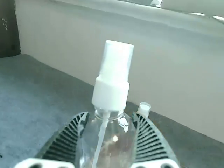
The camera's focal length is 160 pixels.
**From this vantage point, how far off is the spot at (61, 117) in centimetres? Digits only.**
37.7

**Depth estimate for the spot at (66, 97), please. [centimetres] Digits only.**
44.7

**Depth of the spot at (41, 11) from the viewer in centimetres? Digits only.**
52.3

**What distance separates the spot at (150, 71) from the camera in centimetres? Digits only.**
41.7

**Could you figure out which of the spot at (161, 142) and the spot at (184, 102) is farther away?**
spot at (184, 102)

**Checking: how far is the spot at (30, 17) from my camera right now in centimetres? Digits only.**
56.1

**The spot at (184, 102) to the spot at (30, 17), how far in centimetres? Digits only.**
57.6

